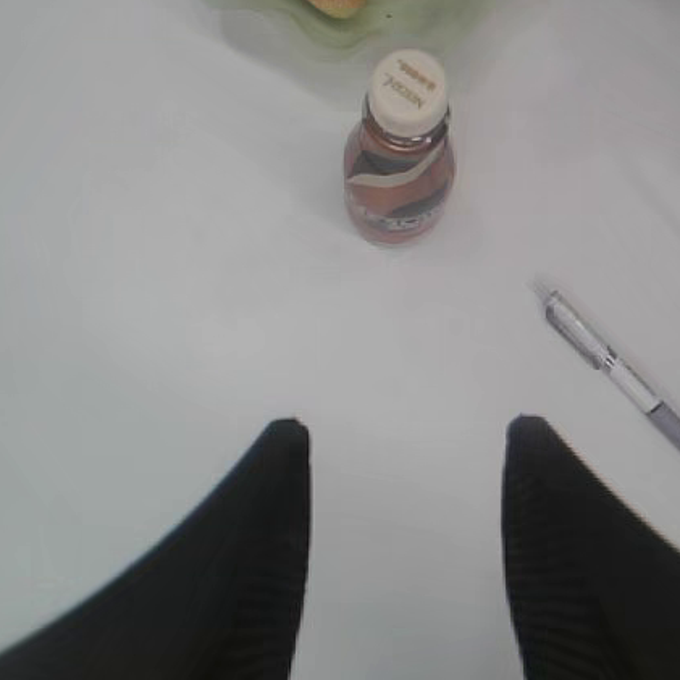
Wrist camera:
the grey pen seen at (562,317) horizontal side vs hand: right
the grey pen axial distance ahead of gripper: 12.3 inches
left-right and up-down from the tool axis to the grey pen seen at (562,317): 3.6 inches right / 4.6 inches down
